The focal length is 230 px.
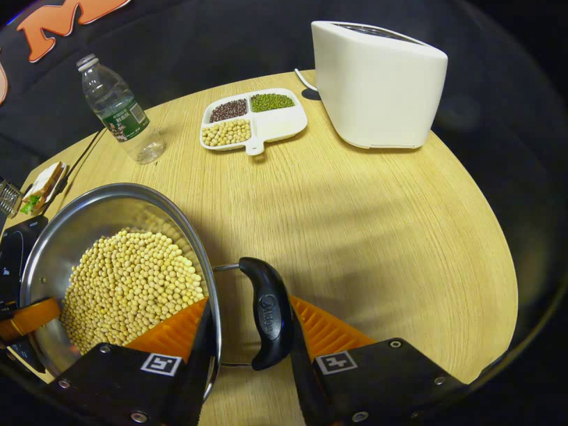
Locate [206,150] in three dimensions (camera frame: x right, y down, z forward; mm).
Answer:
(-108, -101, 291)

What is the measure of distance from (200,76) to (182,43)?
0.116 m

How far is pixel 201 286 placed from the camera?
173 mm

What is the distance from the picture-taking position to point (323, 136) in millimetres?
278

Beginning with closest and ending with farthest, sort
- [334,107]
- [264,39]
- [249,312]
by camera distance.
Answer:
1. [249,312]
2. [334,107]
3. [264,39]

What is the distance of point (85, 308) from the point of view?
15.3cm

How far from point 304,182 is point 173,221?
143 mm

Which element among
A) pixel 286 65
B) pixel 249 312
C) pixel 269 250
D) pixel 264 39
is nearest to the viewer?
pixel 249 312

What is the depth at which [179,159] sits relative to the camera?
29.0cm

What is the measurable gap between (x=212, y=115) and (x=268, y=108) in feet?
0.327

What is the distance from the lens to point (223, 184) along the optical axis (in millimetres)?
251

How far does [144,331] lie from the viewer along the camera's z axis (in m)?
0.147

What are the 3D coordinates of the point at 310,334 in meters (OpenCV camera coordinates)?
(0.016, 0.069, 0.097)

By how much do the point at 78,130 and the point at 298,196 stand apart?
2.292ft

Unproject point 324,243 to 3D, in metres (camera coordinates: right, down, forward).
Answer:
(0.037, 0.031, 0.198)

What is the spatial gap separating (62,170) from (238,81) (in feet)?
1.627

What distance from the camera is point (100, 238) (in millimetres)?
197

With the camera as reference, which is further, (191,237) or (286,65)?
(286,65)

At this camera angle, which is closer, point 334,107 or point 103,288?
point 103,288

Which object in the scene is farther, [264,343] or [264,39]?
[264,39]

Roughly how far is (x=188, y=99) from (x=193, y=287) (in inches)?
18.13

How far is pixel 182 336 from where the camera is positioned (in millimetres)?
86

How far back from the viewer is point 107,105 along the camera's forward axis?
0.188m
